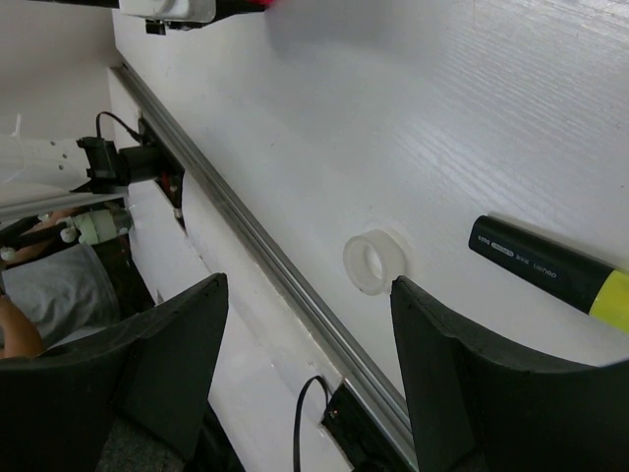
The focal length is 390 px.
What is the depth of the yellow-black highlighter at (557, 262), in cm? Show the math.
Physical size ≈ 2.5 cm
Opposite edges: (545, 290), (565, 246)
Size in the image = √((565 - 545)² + (290 - 246)²) = 48 px
Distance = focal length × physical size / size in the image = 390 × 2.5 / 48 = 20.3 cm
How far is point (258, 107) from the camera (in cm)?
40.5
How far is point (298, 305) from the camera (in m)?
0.457
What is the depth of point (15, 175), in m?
0.479
